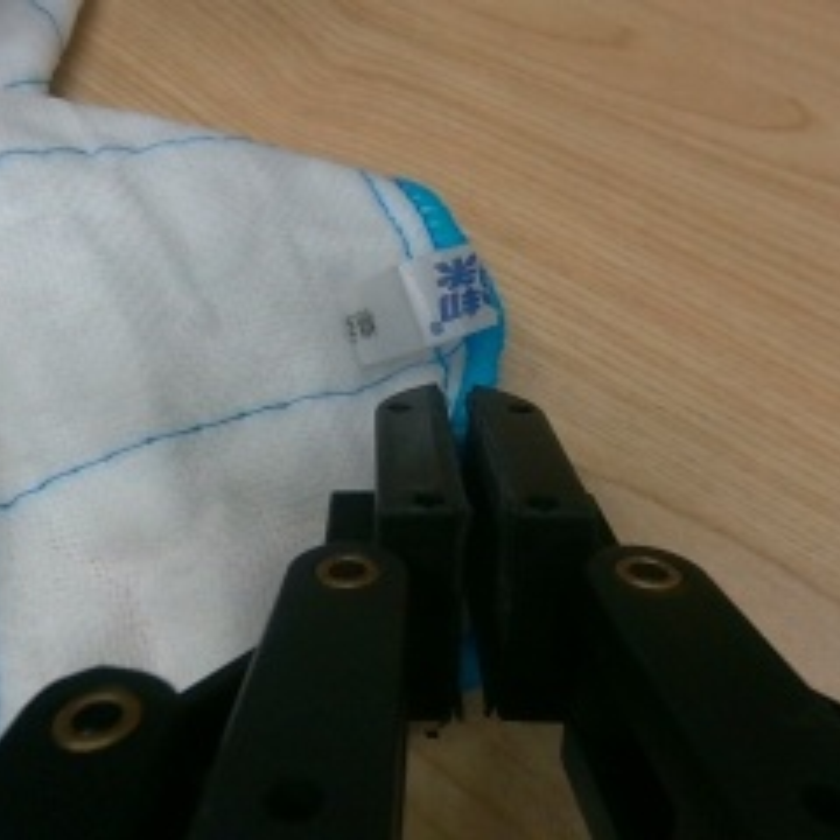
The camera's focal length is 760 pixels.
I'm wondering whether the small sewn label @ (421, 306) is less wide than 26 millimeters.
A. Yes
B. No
A. Yes

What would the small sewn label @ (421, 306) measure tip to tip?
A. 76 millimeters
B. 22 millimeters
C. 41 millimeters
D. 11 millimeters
B. 22 millimeters

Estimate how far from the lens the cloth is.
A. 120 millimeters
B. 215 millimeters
A. 120 millimeters

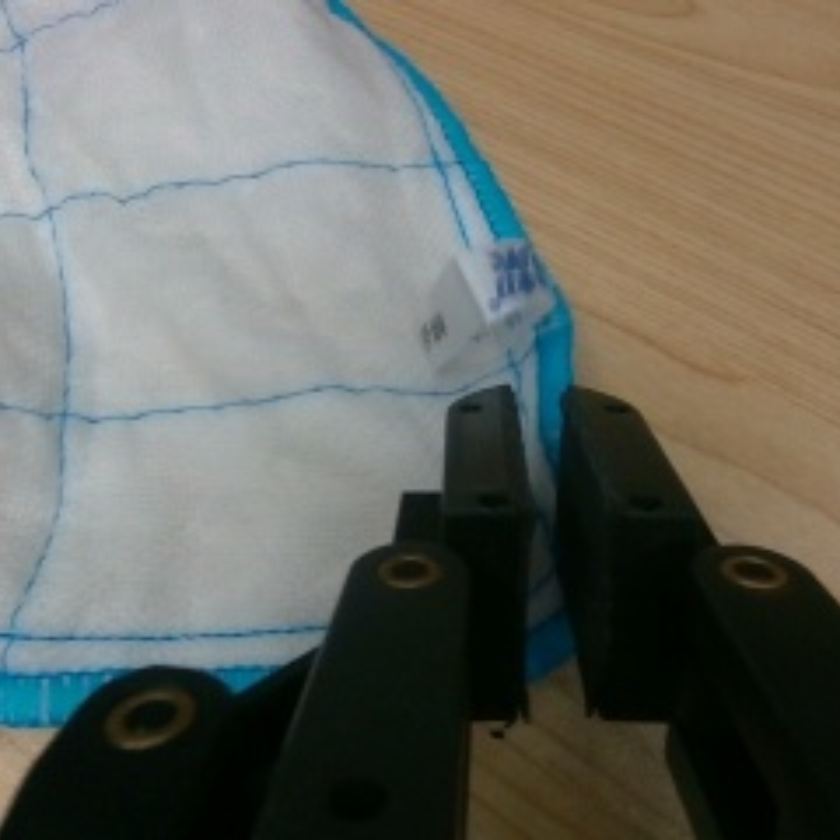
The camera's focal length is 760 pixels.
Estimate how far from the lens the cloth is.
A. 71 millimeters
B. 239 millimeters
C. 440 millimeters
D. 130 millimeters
D. 130 millimeters

